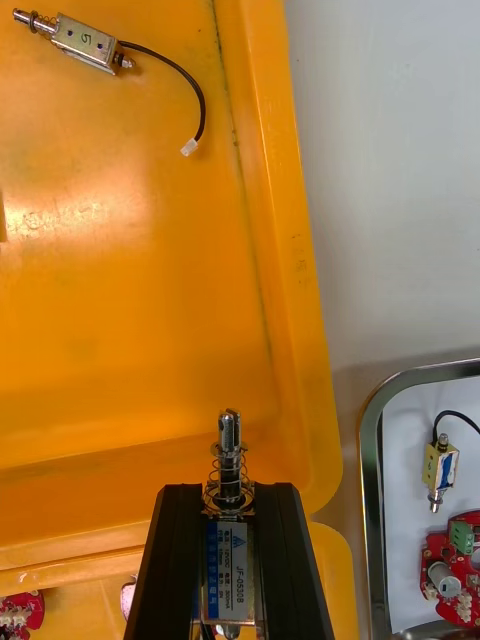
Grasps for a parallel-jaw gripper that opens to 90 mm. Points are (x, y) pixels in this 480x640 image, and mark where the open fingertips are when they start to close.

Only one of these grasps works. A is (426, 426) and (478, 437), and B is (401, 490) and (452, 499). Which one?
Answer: B

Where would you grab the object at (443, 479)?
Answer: [[408, 468], [461, 465]]

